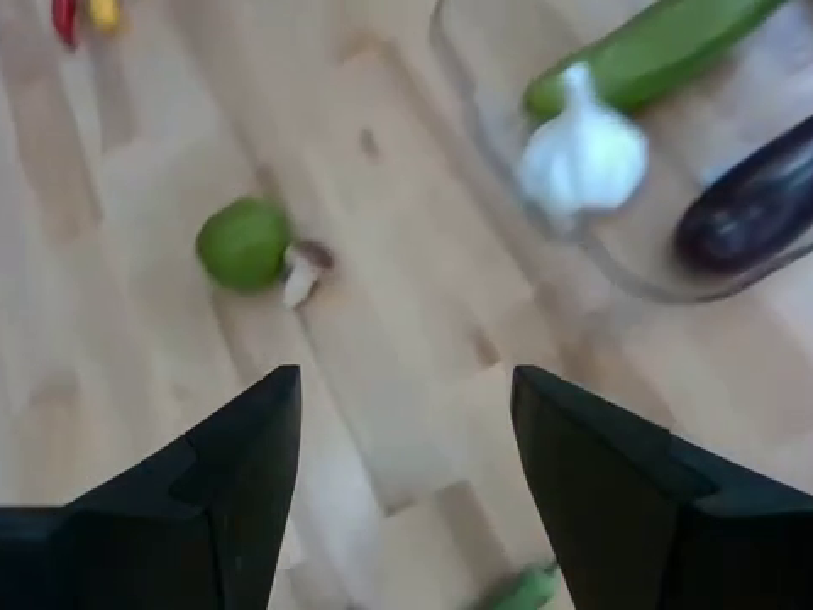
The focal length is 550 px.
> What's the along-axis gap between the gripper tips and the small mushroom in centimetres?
18.8 cm.
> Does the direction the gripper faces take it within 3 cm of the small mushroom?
Nope.
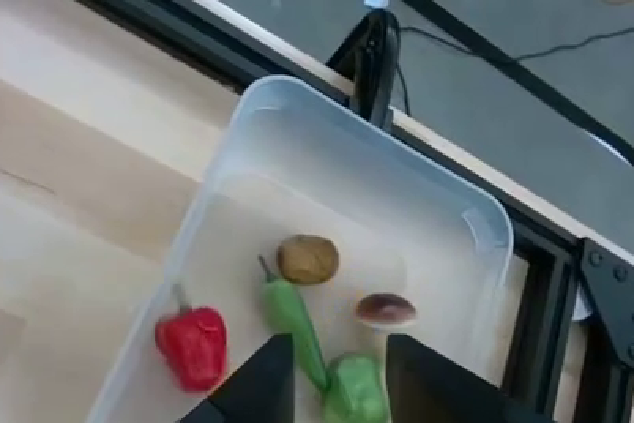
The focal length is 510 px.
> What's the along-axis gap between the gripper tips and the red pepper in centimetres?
8.9 cm.
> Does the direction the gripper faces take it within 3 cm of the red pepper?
Nope.
